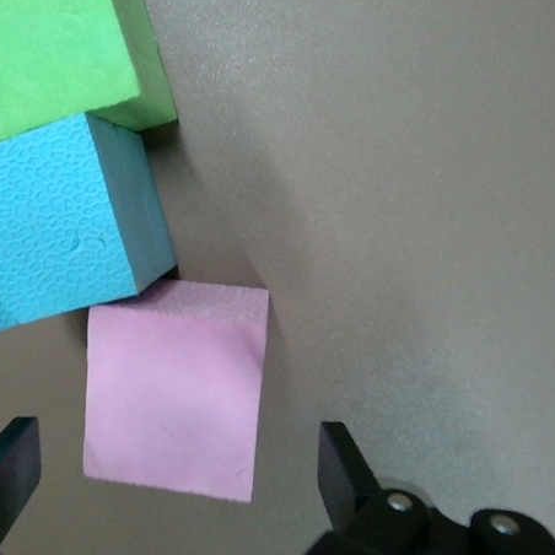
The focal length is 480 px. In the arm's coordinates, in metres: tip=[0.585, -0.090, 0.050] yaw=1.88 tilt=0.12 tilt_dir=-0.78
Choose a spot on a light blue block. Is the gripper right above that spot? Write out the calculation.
Light blue block: pixel (47, 225)
Where the gripper would land: (180, 445)
Gap right in the image ≈ -0.040 m
Gap up in the image ≈ 0.077 m
Image right, in the arm's axes = (cos(yaw), sin(yaw)) = (cos(1.88), sin(1.88)) = (-0.304, 0.953)
Image up, in the arm's axes = (-sin(yaw), cos(yaw)) = (-0.953, -0.304)
Move = gap right × image right + gap up × image up = -0.040 × (-0.304, 0.953) + 0.077 × (-0.953, -0.304) = (-0.061, -0.062) m
New position = tip + move = (0.585, -0.090) + (-0.061, -0.062) = (0.524, -0.152) m
Length of the move = √((-0.061)² + (-0.062)²) = 0.087 m
Lined up (within 0.02 m)? 0.087 ≥ 0.02, so no
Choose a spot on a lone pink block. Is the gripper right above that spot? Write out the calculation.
Lone pink block: pixel (176, 389)
Where the gripper would land: (180, 445)
Gap right in the image ≈ 0.000 m
Gap up in the image ≈ 0.022 m
Image right, in the arm's axes = (cos(yaw), sin(yaw)) = (cos(1.88), sin(1.88)) = (-0.304, 0.953)
Image up, in the arm's axes = (-sin(yaw), cos(yaw)) = (-0.953, -0.304)
Move = gap right × image right + gap up × image up = 0.000 × (-0.304, 0.953) + 0.022 × (-0.953, -0.304) = (-0.021, -0.007) m
New position = tip + move = (0.585, -0.090) + (-0.021, -0.007) = (0.564, -0.097) m
Length of the move = √((-0.021)² + (-0.007)²) = 0.022 m
Lined up (within 0.02 m)? 0.022 ≥ 0.02, so no
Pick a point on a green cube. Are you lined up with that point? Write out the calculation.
Green cube: pixel (28, 44)
Where the gripper would land: (180, 445)
Gap right in the image ≈ -0.043 m
Gap up in the image ≈ 0.132 m
Image right, in the arm's axes = (cos(yaw), sin(yaw)) = (cos(1.88), sin(1.88)) = (-0.304, 0.953)
Image up, in the arm's axes = (-sin(yaw), cos(yaw)) = (-0.953, -0.304)
Move = gap right × image right + gap up × image up = -0.043 × (-0.304, 0.953) + 0.132 × (-0.953, -0.304) = (-0.113, -0.081) m
New position = tip + move = (0.585, -0.090) + (-0.113, -0.081) = (0.472, -0.171) m
Length of the move = √((-0.113)² + (-0.081)²) = 0.139 m
Lined up (within 0.02 m)? 0.139 ≥ 0.02, so no
